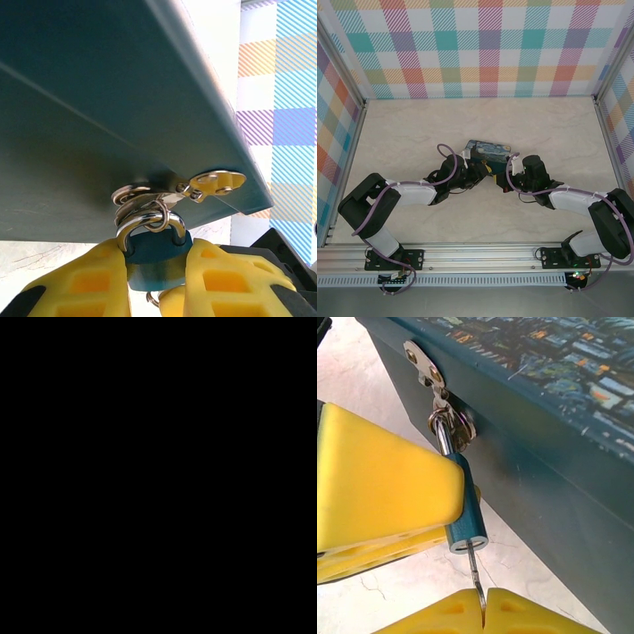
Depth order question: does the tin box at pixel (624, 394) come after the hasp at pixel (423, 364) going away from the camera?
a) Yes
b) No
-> b
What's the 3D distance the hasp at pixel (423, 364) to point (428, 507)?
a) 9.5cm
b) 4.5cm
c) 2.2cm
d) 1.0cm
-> b
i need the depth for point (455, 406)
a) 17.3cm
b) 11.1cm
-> b
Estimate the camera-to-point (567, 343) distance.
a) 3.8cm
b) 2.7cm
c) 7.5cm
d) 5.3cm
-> c
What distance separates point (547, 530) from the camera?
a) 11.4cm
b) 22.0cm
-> a
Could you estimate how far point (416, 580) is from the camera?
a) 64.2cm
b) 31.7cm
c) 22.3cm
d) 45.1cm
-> c
